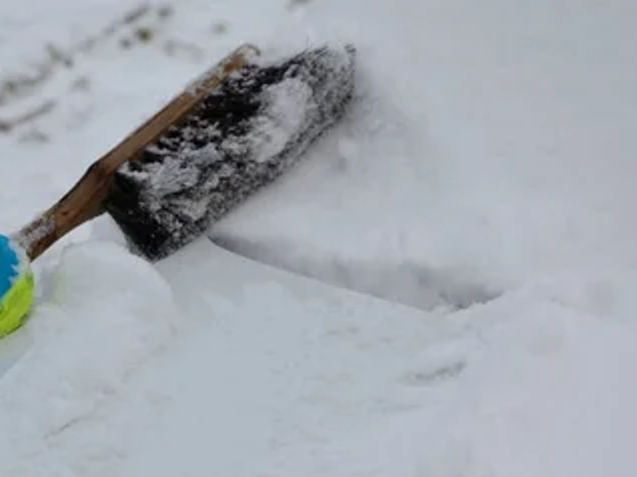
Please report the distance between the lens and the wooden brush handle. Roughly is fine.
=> 92 centimetres
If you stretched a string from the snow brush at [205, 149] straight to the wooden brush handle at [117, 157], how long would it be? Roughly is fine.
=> 6 centimetres
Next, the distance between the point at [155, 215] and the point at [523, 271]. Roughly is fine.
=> 25 centimetres
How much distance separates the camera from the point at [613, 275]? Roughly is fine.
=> 85 centimetres
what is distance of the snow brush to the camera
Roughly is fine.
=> 92 centimetres
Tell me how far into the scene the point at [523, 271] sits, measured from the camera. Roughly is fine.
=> 86 centimetres
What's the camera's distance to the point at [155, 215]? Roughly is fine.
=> 91 centimetres
